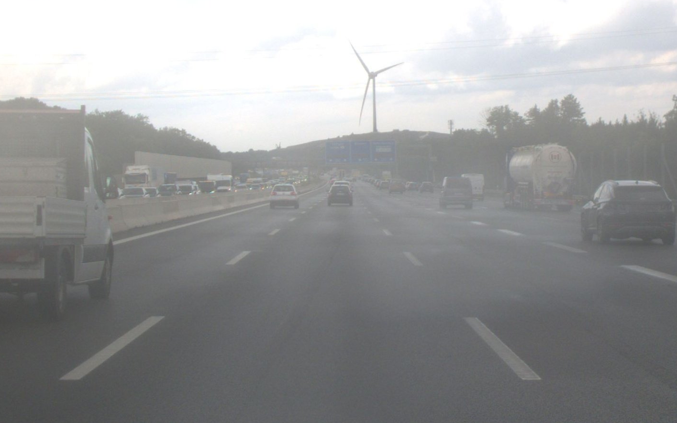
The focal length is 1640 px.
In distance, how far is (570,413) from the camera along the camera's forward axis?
1070cm

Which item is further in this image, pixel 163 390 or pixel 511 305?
pixel 511 305

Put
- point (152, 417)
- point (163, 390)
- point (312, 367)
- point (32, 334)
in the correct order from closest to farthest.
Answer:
point (152, 417)
point (163, 390)
point (312, 367)
point (32, 334)

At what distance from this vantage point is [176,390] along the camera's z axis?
11.7m

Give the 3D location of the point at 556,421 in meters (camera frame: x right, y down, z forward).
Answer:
(1.35, 1.29, 10.11)

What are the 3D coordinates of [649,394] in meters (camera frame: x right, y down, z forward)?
(2.21, 1.29, 11.65)

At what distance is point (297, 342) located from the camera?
1525 cm

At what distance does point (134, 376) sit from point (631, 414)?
3.95 m

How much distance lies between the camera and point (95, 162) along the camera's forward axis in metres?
19.3

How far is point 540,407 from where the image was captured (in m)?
10.9

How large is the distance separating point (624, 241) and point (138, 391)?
28.6m

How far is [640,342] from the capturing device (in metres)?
15.4

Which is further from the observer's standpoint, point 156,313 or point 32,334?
point 156,313

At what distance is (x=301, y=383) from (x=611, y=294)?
1056 cm

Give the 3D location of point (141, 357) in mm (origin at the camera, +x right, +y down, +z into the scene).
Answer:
(-1661, 1224, 13903)

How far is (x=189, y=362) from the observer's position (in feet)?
45.5

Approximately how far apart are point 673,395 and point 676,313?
24.3 feet

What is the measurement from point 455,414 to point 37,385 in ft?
11.2

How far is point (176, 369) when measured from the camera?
526 inches

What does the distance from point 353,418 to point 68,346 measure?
16.6 ft

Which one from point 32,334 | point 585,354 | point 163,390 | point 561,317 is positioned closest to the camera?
point 163,390

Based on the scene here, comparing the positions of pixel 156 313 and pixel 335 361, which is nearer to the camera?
pixel 335 361

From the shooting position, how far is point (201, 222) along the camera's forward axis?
196 feet
